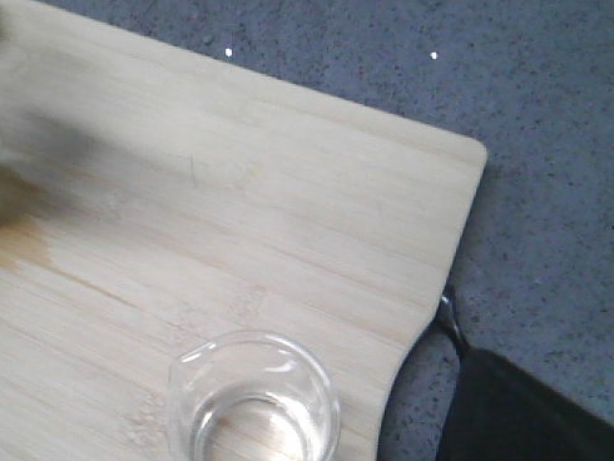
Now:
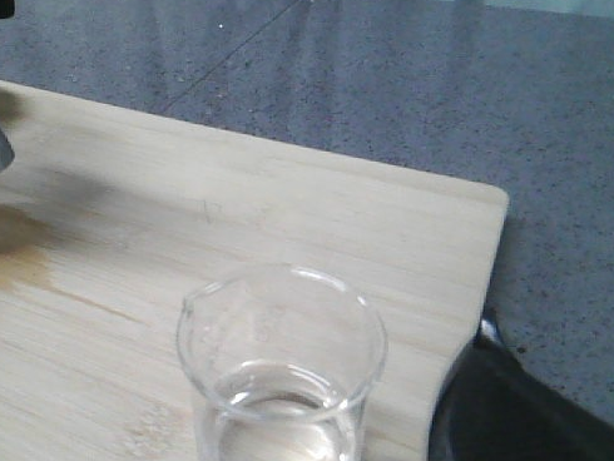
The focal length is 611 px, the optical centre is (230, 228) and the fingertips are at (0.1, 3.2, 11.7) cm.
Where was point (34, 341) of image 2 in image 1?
[42, 327]
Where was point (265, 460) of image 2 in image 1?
[244, 457]
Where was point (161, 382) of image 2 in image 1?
[156, 372]
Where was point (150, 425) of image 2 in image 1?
[148, 415]
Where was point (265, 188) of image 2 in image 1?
[250, 141]
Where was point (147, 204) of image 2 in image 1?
[135, 163]
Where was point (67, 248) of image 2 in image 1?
[62, 219]
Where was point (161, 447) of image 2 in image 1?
[158, 437]
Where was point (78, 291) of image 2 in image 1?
[77, 271]
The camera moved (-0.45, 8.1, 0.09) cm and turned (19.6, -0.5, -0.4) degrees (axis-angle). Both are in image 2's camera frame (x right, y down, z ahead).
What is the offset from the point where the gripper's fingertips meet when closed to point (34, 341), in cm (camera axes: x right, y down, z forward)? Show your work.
Match in image 1: (42, 327)
Lens distortion: small
Without the rotation = (42, 327) rotated by (-19.6, 0.5, 0.4) degrees = (23, 562)
Parallax in y = 562 - 341 = 221 px
Pixels from centre = 562 - 228 = 334 px
Depth = (focal length · move down - pixels from centre · move ahead) / parallax = (611 · 8.1 - 334 · 0.09) / 221 = (4949.1 - 30.06) / 221 = 4919.04 / 221 = 22.3 cm
Right of the camera = (x - centre x) · depth / focal length = (34 - 230) · 22.3 / 611 = -7.2 cm
Down from the camera = (y - centre y) · depth / focal length = (341 - 228) · 22.3 / 611 = 4.1 cm
Offset = (right, down, depth) - fingertips = (-7.2, 4.1, 22.3) - (0.1, 3.2, 11.7) = (-7.3, 0.9, 10.6) cm
Between the fingers? no
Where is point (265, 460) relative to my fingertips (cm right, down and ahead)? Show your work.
Match in image 1: (244, 457)
Lens distortion: small
Without the rotation = (244, 457) rotated by (-19.6, 0.5, 0.4) degrees = (250, 744)
Parallax in y = 744 - 460 = 284 px
Pixels from centre = 744 - 228 = 516 px
Depth = (focal length · move down - pixels from centre · move ahead) / parallax = (611 · 8.1 - 516 · 0.09) / 284 = (4949.1 - 46.44) / 284 = 4902.66 / 284 = 17.3 cm
Right of the camera = (x - centre x) · depth / focal length = (265 - 230) · 17.3 / 611 = 1.0 cm
Down from the camera = (y - centre y) · depth / focal length = (460 - 228) · 17.3 / 611 = 6.6 cm
Offset = (right, down, depth) - fingertips = (1.0, 6.6, 17.3) - (0.1, 3.2, 11.7) = (0.9, 3.4, 5.6) cm
Between the fingers? no
